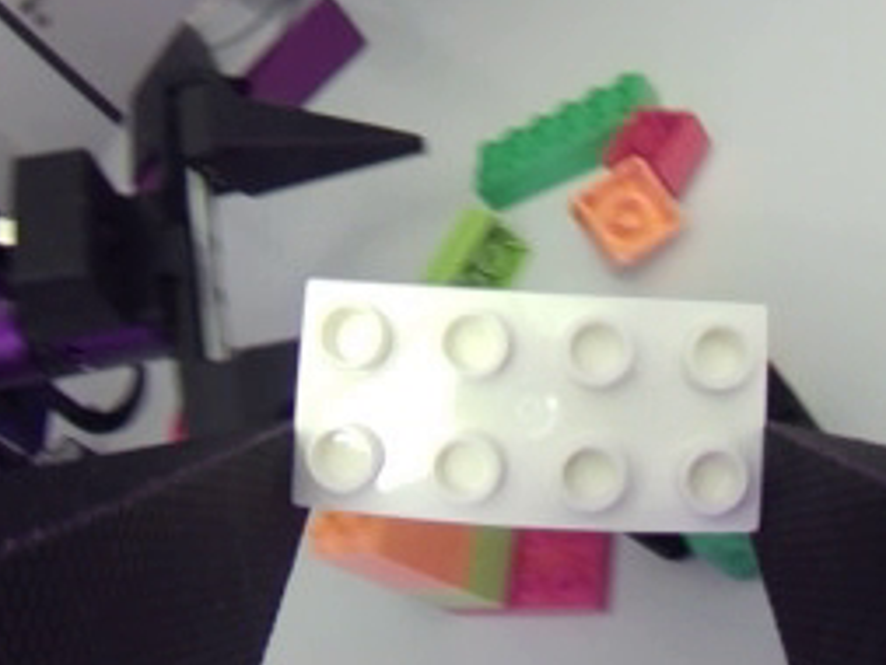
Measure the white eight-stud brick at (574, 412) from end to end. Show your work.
Physical size ≈ 6.8 cm
Edge pixels: (298, 397), (763, 423)
Size in the image = sqrt((763 - 298)^2 + (423 - 397)^2) = 466 px
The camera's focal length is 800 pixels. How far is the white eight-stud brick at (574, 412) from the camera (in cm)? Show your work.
Depth = focal length * physical size / size in the image = 800 * 6.8 / 466 = 11.7 cm
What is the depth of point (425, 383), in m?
0.113
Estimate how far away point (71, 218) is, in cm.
20.0
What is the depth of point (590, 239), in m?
0.344
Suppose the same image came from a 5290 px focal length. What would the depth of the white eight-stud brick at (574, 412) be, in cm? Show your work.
Depth = focal length * physical size / size in the image = 5290 * 6.8 / 466 = 77.2 cm
